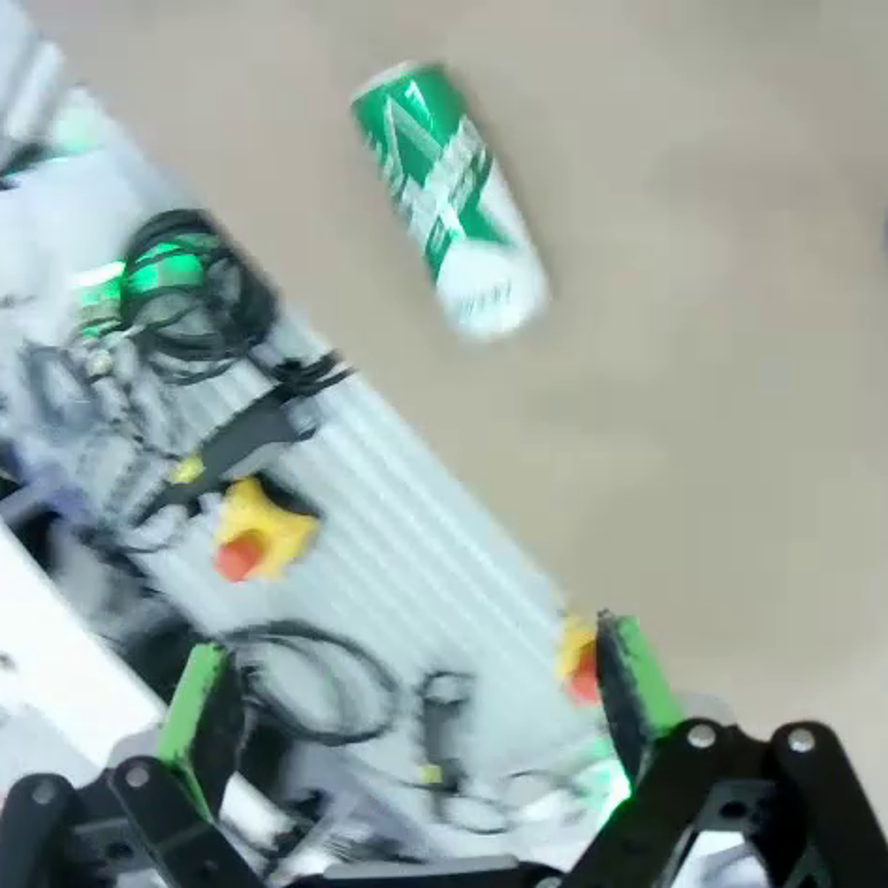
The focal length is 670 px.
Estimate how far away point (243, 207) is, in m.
0.374
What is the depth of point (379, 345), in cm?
38.4
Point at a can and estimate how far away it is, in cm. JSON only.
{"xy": [443, 177], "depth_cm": 28.0}
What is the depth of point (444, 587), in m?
0.627
